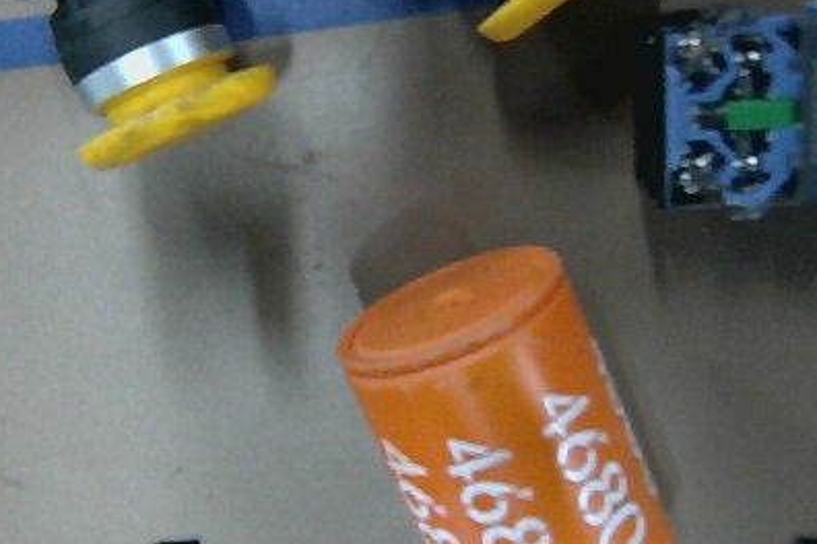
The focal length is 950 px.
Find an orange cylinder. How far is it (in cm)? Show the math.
Pixel: (477, 374)
Endpoints: (424, 539), (638, 447)
Size in the image = √((638 − 424)² + (539 − 447)²) = 233 px
True size ≈ 4.2 cm
Depth = focal length × true size ÷ size in the image = 950 × 4.2 ÷ 233 = 17.1 cm
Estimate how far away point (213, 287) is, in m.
0.202
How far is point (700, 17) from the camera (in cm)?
16.9
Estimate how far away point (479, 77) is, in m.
0.192
